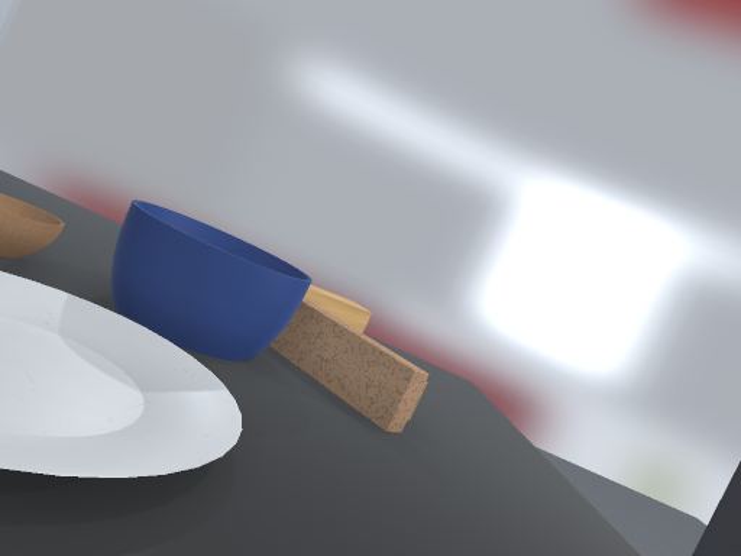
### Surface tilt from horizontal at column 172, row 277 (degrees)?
Approximately 83 deg.

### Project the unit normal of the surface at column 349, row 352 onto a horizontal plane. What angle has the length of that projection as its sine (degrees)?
Approximately 90 deg.

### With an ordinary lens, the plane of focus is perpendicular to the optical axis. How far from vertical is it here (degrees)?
Approximately 3 deg.

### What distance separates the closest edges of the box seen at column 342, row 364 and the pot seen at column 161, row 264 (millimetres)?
Approximately 17 mm.

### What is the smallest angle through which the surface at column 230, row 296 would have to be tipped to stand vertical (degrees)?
Approximately 6 deg.

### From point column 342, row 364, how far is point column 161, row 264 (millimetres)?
Approximately 200 mm.

